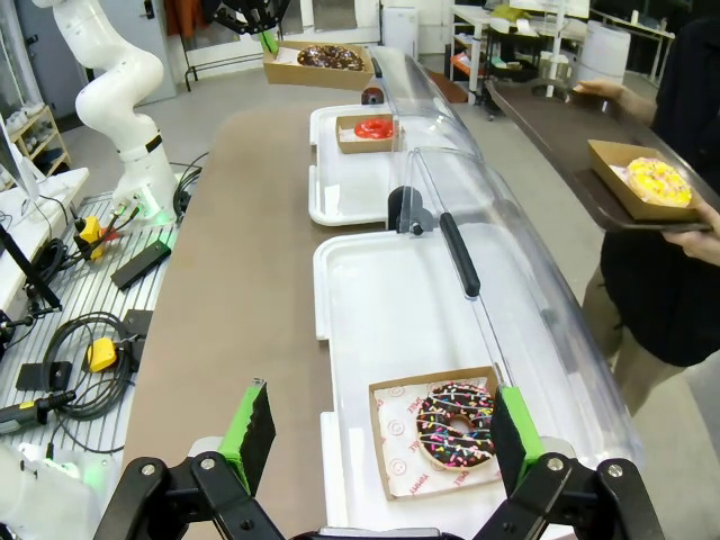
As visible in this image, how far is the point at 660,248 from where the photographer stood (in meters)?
0.513

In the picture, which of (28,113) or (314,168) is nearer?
(314,168)

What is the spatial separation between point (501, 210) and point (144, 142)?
817 millimetres

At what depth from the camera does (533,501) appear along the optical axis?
8.3 cm

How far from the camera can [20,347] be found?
683 mm

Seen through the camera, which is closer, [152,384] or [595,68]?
[152,384]

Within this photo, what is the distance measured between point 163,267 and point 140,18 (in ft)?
11.956

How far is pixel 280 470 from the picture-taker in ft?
1.305

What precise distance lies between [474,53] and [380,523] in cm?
321.7

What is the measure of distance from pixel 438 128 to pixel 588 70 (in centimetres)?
280.1

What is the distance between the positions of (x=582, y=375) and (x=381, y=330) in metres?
0.258

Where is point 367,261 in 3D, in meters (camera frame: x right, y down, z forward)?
(0.010, -0.025, 0.594)

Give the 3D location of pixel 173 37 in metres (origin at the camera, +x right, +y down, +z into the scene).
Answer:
(-1.967, -2.542, 3.463)

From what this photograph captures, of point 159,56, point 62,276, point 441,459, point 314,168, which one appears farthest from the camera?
point 159,56

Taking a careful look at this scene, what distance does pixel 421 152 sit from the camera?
468 mm

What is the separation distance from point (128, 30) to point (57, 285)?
3.587m

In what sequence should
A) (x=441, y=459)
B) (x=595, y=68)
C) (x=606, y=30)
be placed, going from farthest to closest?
(x=595, y=68)
(x=606, y=30)
(x=441, y=459)

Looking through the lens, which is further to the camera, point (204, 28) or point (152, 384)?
point (204, 28)

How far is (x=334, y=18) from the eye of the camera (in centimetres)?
361.2

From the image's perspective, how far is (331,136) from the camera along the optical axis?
2.820 ft

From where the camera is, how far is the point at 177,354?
19.91 inches

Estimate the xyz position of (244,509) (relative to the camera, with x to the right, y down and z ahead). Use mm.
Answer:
(-27, 54, 83)

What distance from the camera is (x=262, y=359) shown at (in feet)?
1.636
